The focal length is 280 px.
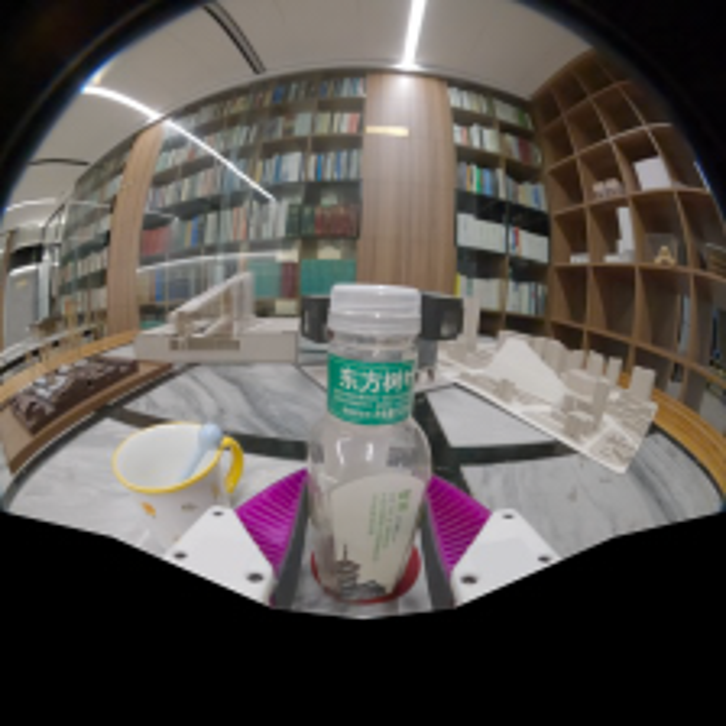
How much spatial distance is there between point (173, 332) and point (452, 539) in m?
0.881

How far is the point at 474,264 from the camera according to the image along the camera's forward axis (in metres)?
2.338

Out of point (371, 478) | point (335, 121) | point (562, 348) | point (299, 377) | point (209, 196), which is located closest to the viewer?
point (371, 478)

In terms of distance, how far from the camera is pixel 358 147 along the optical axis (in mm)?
1950

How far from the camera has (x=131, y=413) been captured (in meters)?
0.381

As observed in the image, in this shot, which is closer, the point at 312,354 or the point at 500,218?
the point at 312,354

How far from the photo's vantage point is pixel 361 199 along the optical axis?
1.947 meters

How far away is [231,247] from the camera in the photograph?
2047mm

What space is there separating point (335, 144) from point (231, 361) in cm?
222.8

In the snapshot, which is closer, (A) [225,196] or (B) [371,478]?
(B) [371,478]

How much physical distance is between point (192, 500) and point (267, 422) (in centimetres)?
27.5

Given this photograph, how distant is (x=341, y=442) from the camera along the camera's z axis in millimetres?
121

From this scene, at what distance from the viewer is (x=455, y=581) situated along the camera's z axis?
0.201 feet

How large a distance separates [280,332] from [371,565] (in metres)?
0.683

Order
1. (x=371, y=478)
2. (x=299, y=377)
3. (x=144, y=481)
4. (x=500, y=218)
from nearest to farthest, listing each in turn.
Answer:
(x=371, y=478) < (x=144, y=481) < (x=299, y=377) < (x=500, y=218)

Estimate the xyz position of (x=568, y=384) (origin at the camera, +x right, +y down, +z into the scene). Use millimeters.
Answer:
(562, 60, 623)

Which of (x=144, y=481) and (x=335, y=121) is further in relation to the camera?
(x=335, y=121)

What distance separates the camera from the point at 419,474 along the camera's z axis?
123 millimetres

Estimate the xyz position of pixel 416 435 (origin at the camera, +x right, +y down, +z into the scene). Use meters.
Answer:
(0.025, 0.035, 0.130)

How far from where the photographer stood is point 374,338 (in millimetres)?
110

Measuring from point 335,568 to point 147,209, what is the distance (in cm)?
332.7

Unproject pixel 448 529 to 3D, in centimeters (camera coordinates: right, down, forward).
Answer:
(3.6, 7.0, 10.0)

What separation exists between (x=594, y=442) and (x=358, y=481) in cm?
47.4
